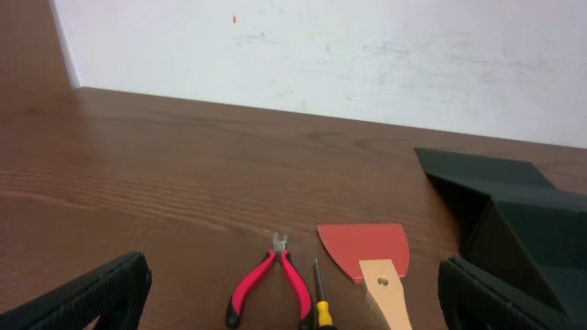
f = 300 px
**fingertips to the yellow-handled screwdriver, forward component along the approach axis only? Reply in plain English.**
The gripper's remaining advance to be level with the yellow-handled screwdriver is 9.4 centimeters.

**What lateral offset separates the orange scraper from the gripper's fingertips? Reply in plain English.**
The TCP must translate sideways to align with the orange scraper, by 7.4 centimeters right.

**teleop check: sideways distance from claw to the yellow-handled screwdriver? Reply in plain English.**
The side-to-side move that centers the gripper on the yellow-handled screwdriver is 2.3 centimeters right.

